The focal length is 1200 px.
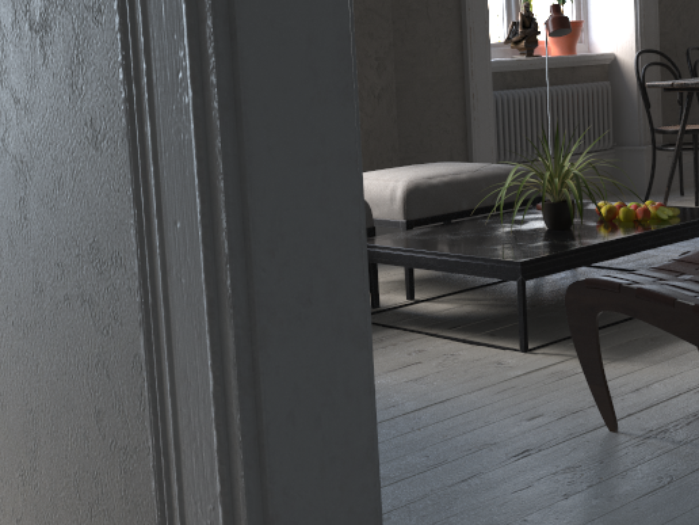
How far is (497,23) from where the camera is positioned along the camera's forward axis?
12.3 meters

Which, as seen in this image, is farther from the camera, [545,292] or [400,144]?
[400,144]

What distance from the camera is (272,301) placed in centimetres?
140

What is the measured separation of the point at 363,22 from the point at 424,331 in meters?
1.99

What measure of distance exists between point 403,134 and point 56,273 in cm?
449

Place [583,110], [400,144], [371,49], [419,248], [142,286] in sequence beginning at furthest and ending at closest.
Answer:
[583,110], [400,144], [371,49], [419,248], [142,286]

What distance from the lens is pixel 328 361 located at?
147cm

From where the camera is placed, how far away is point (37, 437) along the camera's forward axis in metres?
1.87

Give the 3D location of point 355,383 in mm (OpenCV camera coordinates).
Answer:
(8, 148, 1498)

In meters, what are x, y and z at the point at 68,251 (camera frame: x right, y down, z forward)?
(-0.40, -0.02, 1.70)

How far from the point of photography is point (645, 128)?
7463 mm

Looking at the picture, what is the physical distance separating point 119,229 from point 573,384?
82.7 inches

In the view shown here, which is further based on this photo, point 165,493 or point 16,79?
point 16,79

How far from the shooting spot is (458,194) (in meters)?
4.85

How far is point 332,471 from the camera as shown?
4.87 ft

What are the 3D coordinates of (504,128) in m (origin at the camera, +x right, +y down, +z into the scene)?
(0.89, -0.77, 6.81)

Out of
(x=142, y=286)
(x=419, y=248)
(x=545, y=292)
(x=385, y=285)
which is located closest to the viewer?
(x=142, y=286)

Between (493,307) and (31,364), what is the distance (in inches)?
113

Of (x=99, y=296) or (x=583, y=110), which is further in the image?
(x=583, y=110)

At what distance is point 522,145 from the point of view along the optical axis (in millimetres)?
6922

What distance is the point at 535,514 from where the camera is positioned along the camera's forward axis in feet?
8.20

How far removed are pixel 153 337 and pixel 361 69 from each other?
426cm

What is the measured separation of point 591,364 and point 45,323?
162 centimetres
